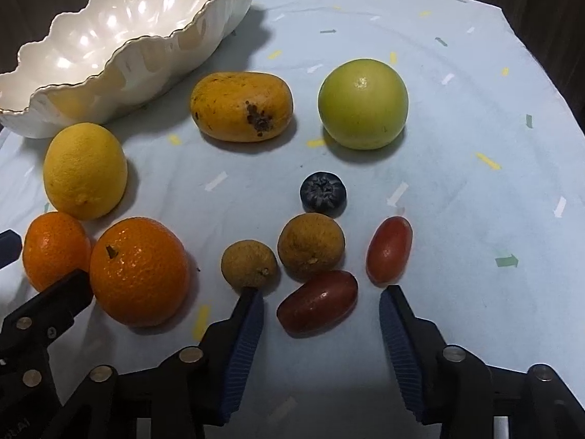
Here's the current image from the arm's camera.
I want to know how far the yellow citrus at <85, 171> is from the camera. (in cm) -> approximately 12.6 cm
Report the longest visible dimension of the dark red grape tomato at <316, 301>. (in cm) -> approximately 3.4 cm
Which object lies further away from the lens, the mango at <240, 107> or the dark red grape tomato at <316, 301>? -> the mango
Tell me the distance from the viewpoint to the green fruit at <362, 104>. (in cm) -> approximately 14.1 cm
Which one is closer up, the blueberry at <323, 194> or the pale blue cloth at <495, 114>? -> the blueberry
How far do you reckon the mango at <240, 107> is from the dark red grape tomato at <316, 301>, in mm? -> approximately 102 mm
